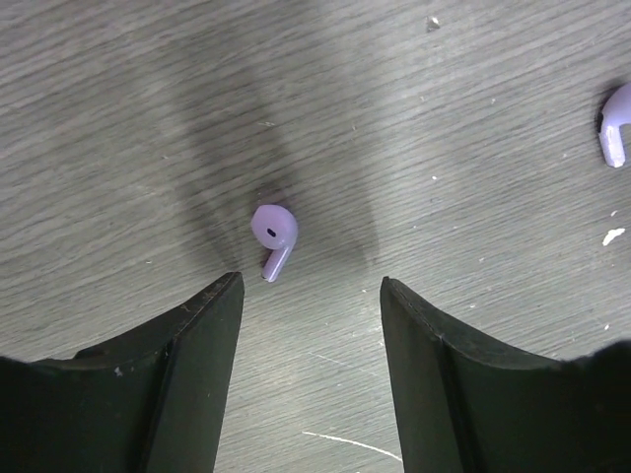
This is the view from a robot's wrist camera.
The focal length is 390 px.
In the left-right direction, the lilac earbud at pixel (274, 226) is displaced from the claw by 12 millimeters left.
